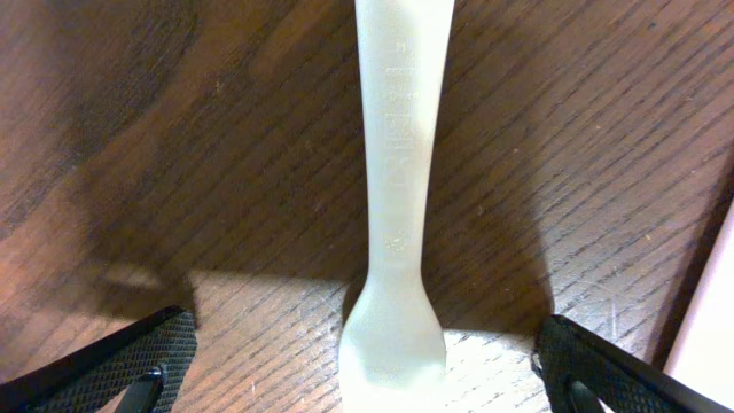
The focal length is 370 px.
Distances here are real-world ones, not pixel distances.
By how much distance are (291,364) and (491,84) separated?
0.089 m

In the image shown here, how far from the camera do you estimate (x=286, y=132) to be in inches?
3.40

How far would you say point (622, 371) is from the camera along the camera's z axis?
63 mm

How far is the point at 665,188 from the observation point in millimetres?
84

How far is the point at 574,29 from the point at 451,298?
2.63 inches

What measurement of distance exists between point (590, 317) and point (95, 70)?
5.29 inches

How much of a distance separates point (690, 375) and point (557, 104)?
0.079 meters

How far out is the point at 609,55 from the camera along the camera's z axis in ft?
0.255

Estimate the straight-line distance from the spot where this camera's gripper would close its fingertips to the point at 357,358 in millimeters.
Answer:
8

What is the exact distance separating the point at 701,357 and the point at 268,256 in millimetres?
113

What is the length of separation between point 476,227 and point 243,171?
58 mm

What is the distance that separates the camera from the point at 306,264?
0.312ft

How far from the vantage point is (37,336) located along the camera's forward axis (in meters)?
0.107

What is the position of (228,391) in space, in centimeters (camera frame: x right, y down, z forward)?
(-3.9, 5.5, 10.8)

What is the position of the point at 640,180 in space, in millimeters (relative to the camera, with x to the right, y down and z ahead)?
(63, -6, 84)

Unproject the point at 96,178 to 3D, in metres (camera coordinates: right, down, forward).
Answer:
(-0.067, -0.007, 0.092)

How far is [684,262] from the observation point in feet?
0.291

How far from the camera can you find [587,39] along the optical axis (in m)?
0.077

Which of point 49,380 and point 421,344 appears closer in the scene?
point 49,380

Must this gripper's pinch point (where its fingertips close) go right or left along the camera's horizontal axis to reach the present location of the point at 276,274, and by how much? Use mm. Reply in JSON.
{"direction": "left", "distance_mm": 22}

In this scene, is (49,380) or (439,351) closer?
(49,380)

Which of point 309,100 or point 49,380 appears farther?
point 309,100

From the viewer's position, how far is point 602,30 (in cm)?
7.7

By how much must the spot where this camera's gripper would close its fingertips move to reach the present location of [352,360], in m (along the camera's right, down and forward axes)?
(-0.002, 0.002, -0.007)
